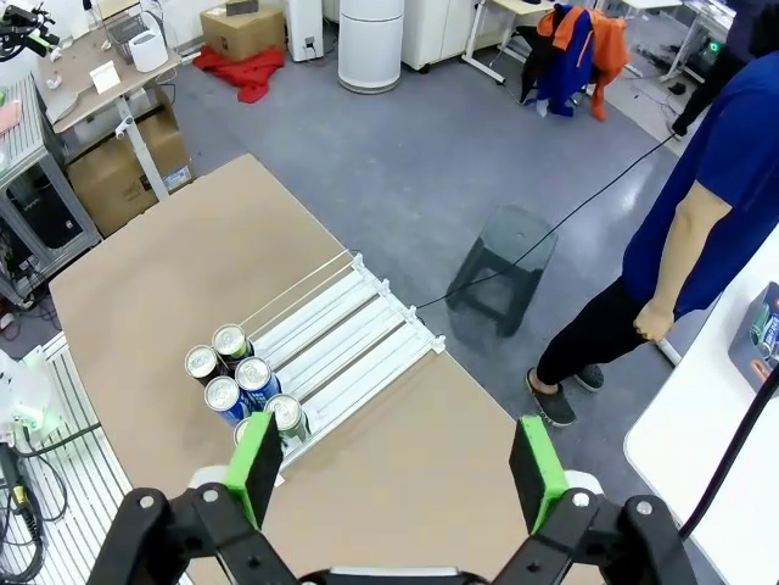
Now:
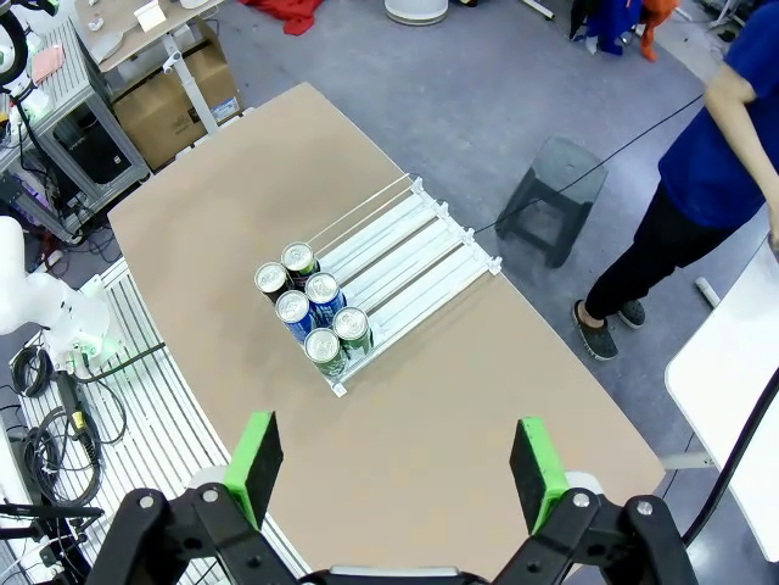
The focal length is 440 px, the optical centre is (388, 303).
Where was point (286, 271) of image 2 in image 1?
[217, 354]
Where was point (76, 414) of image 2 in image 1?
[17, 489]
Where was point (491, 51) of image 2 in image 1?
[441, 119]
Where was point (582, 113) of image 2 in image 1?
[532, 179]
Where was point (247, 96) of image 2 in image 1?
[199, 165]
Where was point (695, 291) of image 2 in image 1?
[654, 350]
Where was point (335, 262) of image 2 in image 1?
[270, 345]
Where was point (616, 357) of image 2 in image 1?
[574, 422]
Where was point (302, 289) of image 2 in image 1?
[233, 375]
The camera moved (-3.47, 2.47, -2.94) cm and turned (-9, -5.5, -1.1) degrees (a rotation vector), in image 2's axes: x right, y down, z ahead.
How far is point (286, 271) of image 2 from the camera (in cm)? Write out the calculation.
Match in image 1: (217, 354)
Lens distortion: too large to triangulate
Depth by eye ≈ 70.0 cm
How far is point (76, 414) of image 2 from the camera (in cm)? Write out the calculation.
Match in image 1: (17, 489)
Lens distortion: too large to triangulate
Depth by eye ≈ 81.6 cm
